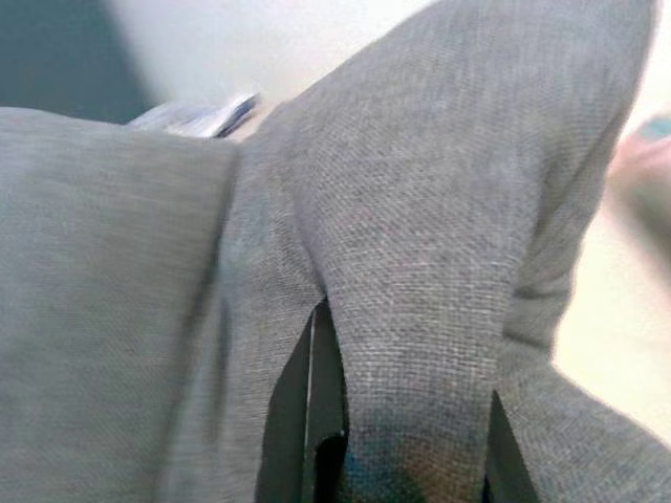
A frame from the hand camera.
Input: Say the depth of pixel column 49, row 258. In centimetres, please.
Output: 13.7 centimetres from the camera.
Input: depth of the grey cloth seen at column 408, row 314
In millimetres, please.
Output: I'd estimate 69 millimetres.
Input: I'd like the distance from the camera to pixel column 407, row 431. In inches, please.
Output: The depth is 2.6 inches.
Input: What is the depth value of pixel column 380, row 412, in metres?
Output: I'd say 0.067 metres.
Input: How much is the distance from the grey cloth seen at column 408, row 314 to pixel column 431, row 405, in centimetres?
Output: My estimate is 1.4 centimetres.
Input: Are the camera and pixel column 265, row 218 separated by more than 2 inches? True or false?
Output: true
